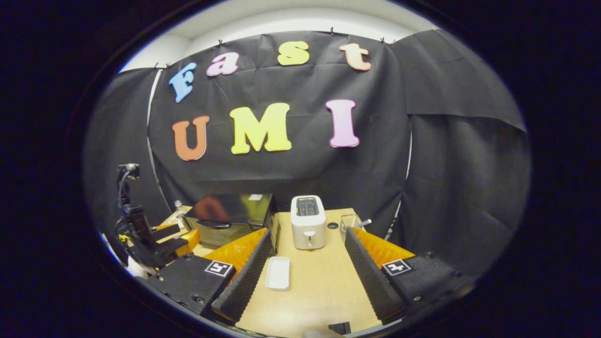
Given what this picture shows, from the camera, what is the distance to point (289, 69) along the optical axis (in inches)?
27.38

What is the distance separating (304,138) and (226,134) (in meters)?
0.474

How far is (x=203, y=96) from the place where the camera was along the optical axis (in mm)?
705

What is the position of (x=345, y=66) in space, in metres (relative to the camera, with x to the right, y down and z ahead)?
(0.268, -0.746, 0.675)

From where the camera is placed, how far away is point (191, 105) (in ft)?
2.331

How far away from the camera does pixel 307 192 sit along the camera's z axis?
34.43 inches

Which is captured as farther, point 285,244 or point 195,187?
point 195,187

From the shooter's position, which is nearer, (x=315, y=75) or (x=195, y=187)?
(x=315, y=75)

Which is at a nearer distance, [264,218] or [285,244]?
[264,218]

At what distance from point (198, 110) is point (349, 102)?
3.117ft

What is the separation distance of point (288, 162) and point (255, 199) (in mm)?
337

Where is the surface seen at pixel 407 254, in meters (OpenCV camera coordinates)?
(0.077, 0.068, 0.074)

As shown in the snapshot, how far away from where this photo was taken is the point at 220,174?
2.792ft

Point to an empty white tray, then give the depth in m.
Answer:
(278,273), 0.383 m

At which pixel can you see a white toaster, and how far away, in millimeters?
(307, 227), 471 millimeters

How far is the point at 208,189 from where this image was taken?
2.848ft

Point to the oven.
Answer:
(230, 217)

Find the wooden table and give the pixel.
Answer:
(319, 286)

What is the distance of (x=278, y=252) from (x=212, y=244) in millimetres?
273

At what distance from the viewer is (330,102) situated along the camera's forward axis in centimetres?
74.4

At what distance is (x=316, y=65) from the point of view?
0.687 metres
